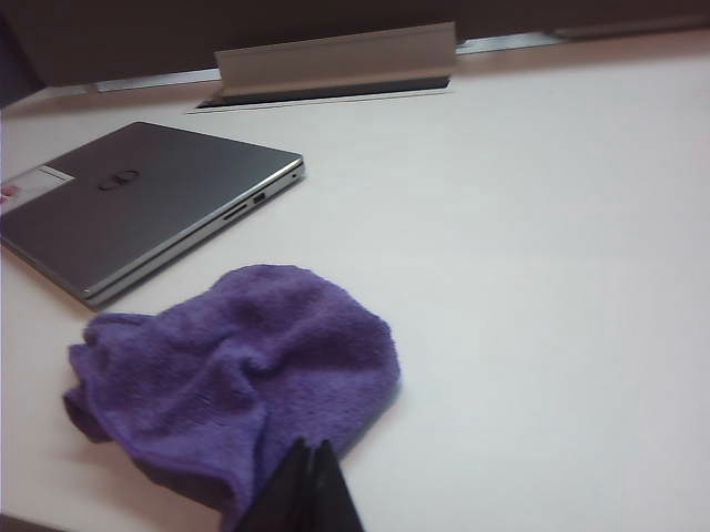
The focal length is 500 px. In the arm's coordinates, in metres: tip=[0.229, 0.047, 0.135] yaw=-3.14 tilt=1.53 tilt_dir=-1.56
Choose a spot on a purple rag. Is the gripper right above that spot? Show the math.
Purple rag: pixel (239, 378)
Where the gripper would land: below the picture
Gap right in the picture ≈ -0.068 m
Gap up in the picture ≈ 0.111 m
Picture right, in the arm's axes = (cos(yaw), sin(yaw)) = (cos(-3.14), sin(-3.14)) = (-1.000, -0.002)
Picture up, in the arm's axes = (-sin(yaw), cos(yaw)) = (0.002, -1.000)
Move = gap right × picture right + gap up × picture up = -0.068 × (-1.000, -0.002) + 0.111 × (0.002, -1.000) = (0.068, -0.111) m
New position = tip + move = (0.229, 0.047) + (0.068, -0.111) = (0.297, -0.064) m
Length of the move = √(0.068² + (-0.111)²) = 0.130 m
Lined up (within 0.02 m)? 0.130 ≥ 0.02, so no
